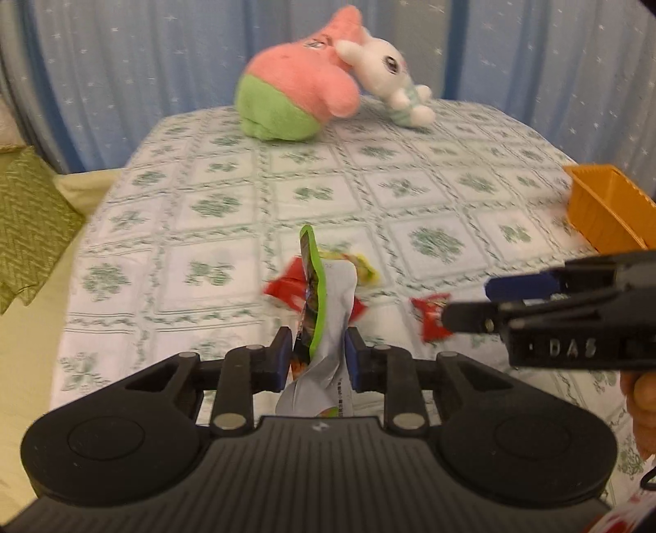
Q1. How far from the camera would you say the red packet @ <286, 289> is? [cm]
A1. About 20.2 cm

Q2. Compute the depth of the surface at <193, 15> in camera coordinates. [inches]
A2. About 20.1 in

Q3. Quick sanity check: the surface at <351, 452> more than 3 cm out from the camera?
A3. Yes

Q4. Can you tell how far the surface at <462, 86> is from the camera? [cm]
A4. About 63.6 cm

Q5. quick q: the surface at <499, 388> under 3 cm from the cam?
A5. No

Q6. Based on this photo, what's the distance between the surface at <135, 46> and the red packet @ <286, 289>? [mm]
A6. About 827 mm

